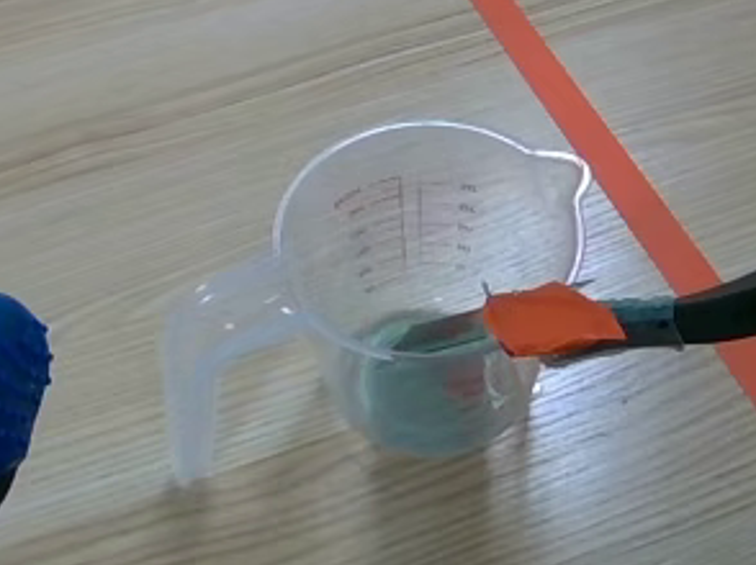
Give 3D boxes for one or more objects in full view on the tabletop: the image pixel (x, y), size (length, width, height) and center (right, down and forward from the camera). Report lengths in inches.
- clear plastic measuring cup: [389, 229], [5.6, 3.1, 3.3], [-0.3, 0.3, 13.5] in

